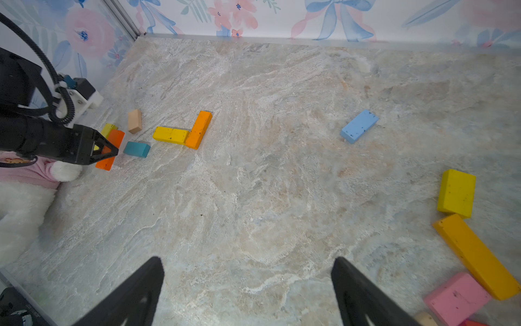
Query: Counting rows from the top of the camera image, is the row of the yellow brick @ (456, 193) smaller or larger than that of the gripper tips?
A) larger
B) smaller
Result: B
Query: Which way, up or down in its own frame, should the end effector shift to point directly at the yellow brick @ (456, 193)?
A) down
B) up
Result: A
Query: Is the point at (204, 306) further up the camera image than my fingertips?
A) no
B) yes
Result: A
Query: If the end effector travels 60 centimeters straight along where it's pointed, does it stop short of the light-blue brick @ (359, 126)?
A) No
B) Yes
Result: A
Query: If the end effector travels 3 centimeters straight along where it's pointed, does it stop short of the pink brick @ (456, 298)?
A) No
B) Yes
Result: B
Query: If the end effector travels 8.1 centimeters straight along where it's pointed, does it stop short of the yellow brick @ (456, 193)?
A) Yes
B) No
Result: A
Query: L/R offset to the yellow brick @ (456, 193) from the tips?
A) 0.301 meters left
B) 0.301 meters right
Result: B
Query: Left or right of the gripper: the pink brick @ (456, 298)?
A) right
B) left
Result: A
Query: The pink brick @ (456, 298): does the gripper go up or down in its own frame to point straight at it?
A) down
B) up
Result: A
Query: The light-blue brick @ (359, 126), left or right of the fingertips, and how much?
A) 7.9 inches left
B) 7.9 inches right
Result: B
